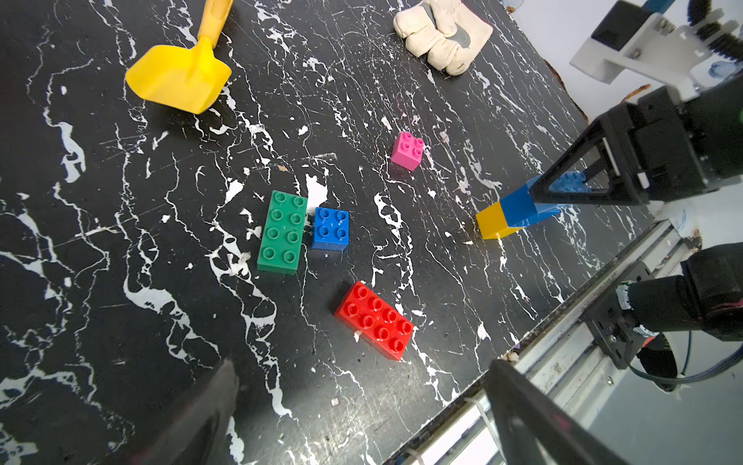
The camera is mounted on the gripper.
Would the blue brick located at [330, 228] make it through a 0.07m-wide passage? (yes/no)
yes
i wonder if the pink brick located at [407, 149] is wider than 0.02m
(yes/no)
yes
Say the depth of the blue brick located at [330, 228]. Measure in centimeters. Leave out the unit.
23.3
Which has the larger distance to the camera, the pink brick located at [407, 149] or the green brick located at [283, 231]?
pink brick
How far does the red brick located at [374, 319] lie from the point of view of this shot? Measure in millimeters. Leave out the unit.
217
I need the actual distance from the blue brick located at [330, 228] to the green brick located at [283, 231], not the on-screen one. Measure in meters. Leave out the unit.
0.041
